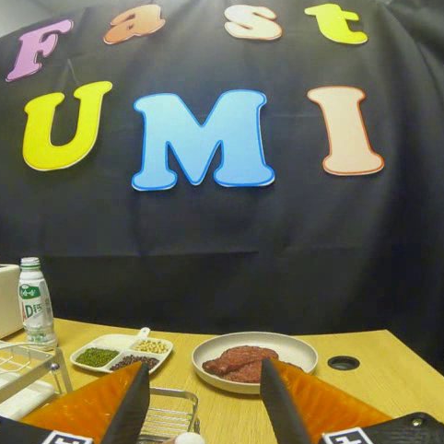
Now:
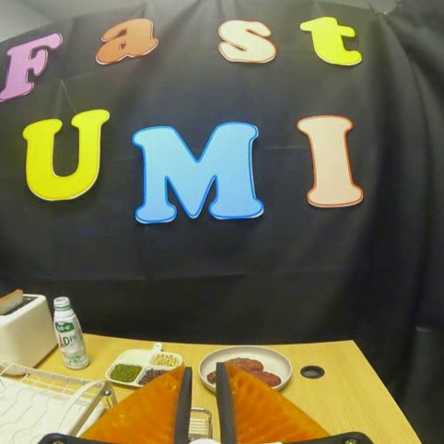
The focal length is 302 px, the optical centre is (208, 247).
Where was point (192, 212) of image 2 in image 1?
[195, 178]
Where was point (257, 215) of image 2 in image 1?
[267, 182]
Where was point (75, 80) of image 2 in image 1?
[81, 59]
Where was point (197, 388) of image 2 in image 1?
[188, 379]
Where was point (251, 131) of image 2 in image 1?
[259, 98]
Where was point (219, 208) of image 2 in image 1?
[225, 174]
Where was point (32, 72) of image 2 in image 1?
[41, 54]
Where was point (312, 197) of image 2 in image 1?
[328, 164]
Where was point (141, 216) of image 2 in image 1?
[138, 182]
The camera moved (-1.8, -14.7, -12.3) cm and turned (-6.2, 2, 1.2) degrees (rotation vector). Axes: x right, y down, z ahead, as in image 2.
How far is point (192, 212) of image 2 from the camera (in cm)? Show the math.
In image 1: (195, 178)
Lens distortion: too large to triangulate
Estimated depth ≈ 78.2 cm
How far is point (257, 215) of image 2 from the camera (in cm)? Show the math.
In image 1: (267, 182)
Lens distortion: too large to triangulate
Estimated depth ≈ 77.5 cm
